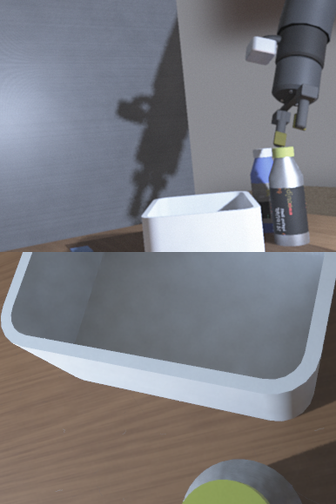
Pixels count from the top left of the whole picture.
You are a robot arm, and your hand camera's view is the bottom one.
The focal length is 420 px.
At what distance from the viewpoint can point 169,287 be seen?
301 millimetres

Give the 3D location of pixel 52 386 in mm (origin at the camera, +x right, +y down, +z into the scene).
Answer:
(-86, 6, 311)

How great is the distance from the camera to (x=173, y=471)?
0.884 ft

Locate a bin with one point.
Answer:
[186,276]

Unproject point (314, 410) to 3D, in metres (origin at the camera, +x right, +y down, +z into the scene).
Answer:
(0.088, 0.020, 0.255)

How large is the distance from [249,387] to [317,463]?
0.286ft

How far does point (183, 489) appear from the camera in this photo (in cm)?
26.5

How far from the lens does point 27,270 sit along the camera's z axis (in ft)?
0.81

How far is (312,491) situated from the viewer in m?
0.24

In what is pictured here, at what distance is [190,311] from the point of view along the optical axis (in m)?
0.29

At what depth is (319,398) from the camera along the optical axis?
0.26m

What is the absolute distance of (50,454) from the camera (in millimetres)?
297

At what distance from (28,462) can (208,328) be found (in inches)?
6.26
